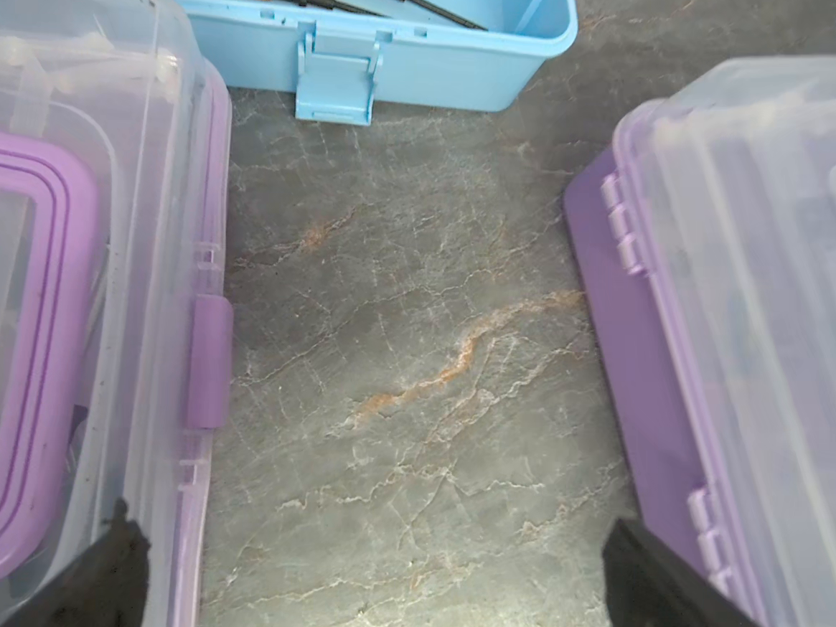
Prompt: The gripper must shift which way to line up with the latch near 338,57, left or right?
Response: left

Prompt: Tell me how much farther the gripper must advance to line up with the latch near 338,57. No need to be exact.
Response: 23 centimeters

Prompt: In the gripper's frame of reference, is the latch near 338,57 up or down from the jaws' axis, and how much? No need to be exact.
Response: 7 centimeters up

